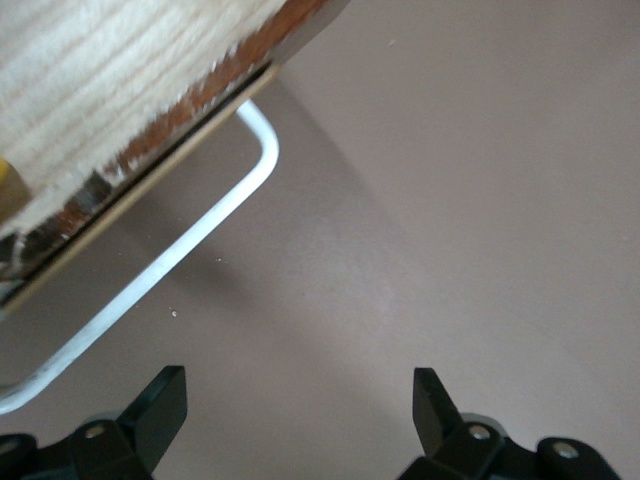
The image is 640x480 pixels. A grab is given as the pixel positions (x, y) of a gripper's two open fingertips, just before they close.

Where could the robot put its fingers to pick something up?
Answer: [[216, 173], [270, 202]]

